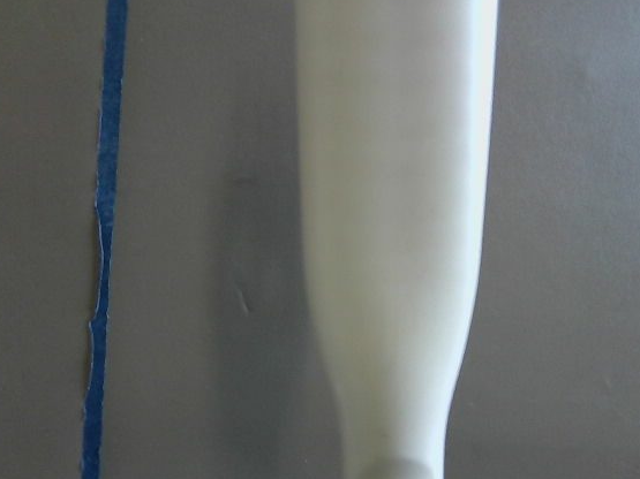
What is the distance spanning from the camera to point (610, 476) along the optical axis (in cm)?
35.0

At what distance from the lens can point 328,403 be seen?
32.0 centimetres

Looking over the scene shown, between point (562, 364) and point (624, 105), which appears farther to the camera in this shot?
point (562, 364)

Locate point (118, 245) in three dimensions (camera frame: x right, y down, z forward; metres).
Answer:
(-0.108, 0.003, 0.289)

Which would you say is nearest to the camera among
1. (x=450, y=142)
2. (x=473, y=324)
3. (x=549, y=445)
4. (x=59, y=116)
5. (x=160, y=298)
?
(x=450, y=142)

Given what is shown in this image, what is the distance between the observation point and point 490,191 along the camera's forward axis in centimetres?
30.2

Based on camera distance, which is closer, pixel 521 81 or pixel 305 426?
pixel 521 81

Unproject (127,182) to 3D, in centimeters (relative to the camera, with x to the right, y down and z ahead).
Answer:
(-10.1, -3.0, 28.3)

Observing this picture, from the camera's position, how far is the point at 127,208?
286mm

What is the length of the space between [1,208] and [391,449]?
0.24 metres

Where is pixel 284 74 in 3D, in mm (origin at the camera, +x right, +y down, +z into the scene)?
(-19, -86, 279)

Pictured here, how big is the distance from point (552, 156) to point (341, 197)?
0.22m

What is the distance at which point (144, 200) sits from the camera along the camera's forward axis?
0.29 metres

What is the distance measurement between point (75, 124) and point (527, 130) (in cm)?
24.2

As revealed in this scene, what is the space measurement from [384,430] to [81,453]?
0.25m

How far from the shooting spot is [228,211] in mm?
291

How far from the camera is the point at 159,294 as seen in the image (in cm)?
29.7

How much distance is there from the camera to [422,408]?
0.429 ft

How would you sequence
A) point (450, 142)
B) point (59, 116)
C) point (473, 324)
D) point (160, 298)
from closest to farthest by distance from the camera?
point (450, 142)
point (59, 116)
point (160, 298)
point (473, 324)

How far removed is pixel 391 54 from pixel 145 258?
0.21 m

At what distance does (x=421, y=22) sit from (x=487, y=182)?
18.8 cm

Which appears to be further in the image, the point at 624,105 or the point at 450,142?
the point at 624,105

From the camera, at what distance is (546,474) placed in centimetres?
34.5
